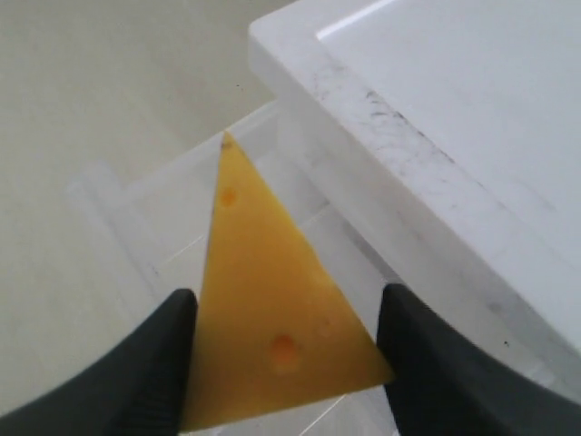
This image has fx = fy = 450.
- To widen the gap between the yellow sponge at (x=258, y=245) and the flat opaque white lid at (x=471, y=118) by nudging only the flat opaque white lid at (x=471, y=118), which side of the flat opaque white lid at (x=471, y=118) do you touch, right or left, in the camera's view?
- Left
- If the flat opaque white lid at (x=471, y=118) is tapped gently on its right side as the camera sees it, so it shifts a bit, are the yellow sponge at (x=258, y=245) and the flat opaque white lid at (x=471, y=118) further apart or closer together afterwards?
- Closer together
